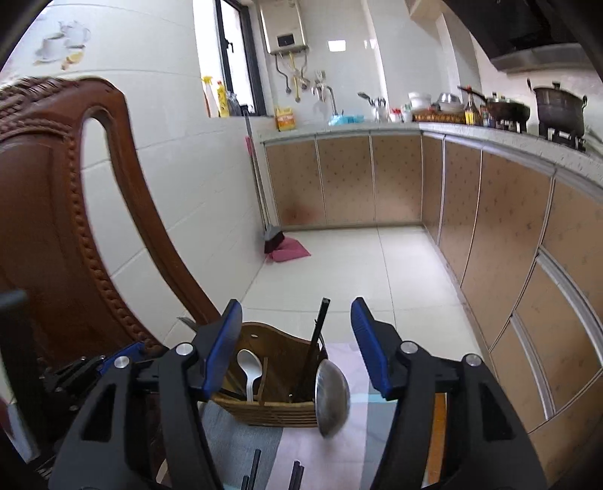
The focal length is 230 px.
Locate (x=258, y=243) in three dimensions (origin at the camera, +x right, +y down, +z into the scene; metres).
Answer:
(-0.252, -0.011, 1.454)

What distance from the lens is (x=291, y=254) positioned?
1.548 meters

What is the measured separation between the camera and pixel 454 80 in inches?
42.43

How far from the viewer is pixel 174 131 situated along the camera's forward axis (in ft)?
2.362

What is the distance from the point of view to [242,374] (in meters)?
0.273

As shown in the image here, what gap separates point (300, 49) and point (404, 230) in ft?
5.832

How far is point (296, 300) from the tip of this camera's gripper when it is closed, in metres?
1.080

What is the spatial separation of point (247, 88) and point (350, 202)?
1.320m

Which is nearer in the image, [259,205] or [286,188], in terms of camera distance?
[259,205]

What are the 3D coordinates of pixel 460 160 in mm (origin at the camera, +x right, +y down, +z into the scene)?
(750, -391, 836)

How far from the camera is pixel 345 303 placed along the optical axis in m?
1.104

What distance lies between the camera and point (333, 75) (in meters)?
1.591

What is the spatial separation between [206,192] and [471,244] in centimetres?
119.6

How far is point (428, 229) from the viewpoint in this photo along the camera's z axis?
1455mm

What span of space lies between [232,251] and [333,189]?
88.8 cm

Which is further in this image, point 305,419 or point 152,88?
point 152,88

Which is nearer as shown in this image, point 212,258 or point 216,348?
point 216,348

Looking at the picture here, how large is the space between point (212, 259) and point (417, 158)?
1446 mm

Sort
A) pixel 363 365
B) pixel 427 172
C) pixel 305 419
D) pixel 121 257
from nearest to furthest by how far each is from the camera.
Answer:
pixel 305 419 → pixel 363 365 → pixel 121 257 → pixel 427 172

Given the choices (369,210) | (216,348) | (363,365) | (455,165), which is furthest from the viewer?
(369,210)

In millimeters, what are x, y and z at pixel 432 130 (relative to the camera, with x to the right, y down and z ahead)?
(790, -680, 1089)

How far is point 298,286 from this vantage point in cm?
128.0

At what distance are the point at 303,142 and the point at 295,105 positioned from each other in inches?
24.28

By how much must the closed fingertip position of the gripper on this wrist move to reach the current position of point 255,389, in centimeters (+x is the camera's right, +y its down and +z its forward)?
(-5.9, 15.7, 13.5)

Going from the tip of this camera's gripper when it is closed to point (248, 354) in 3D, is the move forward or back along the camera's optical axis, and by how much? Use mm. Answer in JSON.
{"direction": "forward", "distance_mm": 121}

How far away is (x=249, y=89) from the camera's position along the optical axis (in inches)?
65.53

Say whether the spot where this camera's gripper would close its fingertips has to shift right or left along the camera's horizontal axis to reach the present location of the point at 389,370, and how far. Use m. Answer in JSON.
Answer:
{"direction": "right", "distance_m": 0.031}
